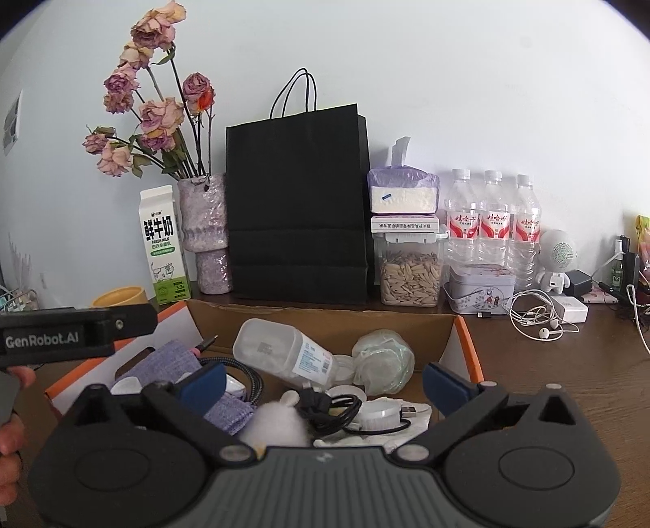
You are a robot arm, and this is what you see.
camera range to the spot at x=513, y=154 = 17.6 in
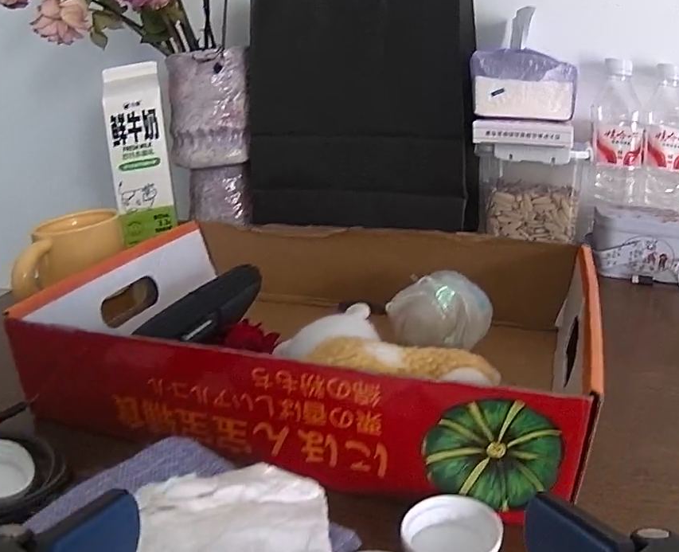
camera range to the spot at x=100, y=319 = 15.6 in
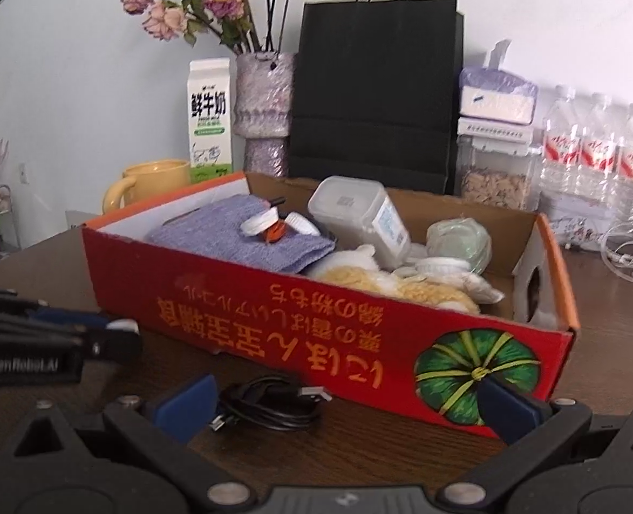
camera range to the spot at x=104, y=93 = 38.0 in
